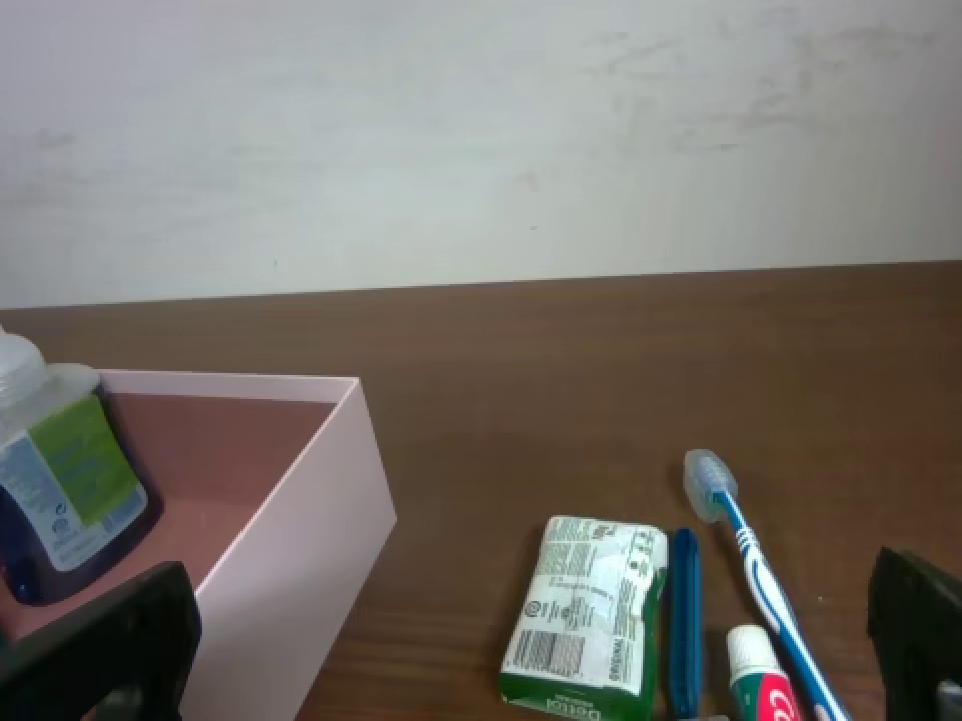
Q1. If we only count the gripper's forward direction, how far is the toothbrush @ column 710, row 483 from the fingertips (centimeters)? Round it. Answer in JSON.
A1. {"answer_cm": 20}

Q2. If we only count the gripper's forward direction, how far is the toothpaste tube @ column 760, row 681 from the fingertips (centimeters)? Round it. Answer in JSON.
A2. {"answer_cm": 9}

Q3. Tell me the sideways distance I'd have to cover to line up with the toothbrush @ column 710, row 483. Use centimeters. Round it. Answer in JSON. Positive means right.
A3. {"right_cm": 10}

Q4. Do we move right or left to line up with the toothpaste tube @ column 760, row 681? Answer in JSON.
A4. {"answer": "right"}

